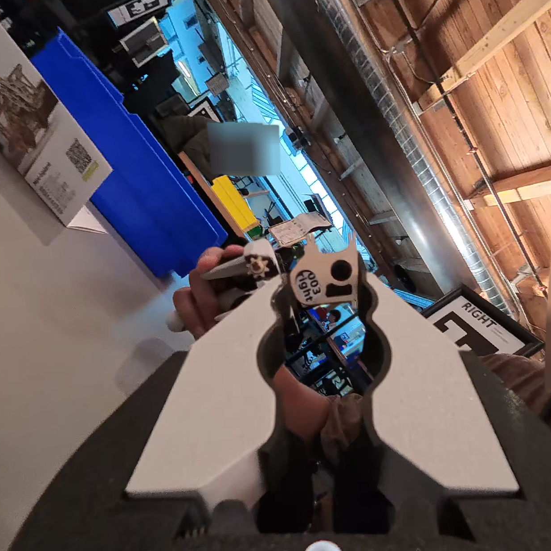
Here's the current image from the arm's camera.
camera range to point 470,36:
3.26 m
camera range to point 546,20:
2.59 m
camera range to point 295,254:
2.74 m
camera range to point 72,390:
0.23 m
camera range to point 339,11:
3.79 m
camera range to point 5,366:
0.20 m
point 125,255 observed depth:
0.49 m
point-to-point distance point 5,366–point 470,36:
4.21 m
